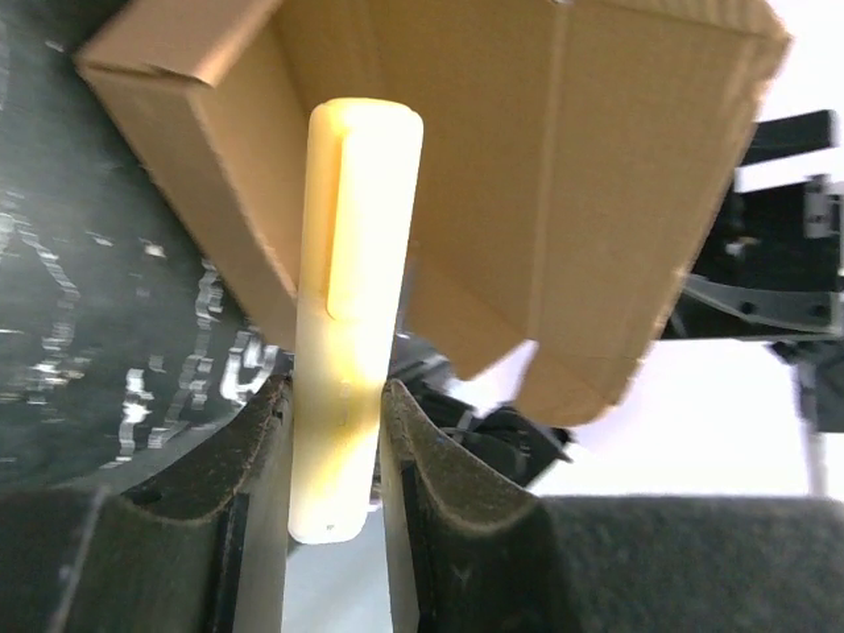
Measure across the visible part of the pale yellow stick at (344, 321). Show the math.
Physical span: about 2.3 cm
Edges: (297, 318), (394, 325)
Span in the image = sqrt((394 - 297)^2 + (325 - 318)^2) = 97 px
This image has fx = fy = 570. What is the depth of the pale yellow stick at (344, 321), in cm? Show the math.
Distance = focal length * physical span / span in the image = 570 * 2.3 / 97 = 13.5 cm
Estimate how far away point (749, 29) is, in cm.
11.5
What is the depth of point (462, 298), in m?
0.296
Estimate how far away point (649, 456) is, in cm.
73.2
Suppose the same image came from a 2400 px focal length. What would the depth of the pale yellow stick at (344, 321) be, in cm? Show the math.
Distance = focal length * physical span / span in the image = 2400 * 2.3 / 97 = 56.9 cm
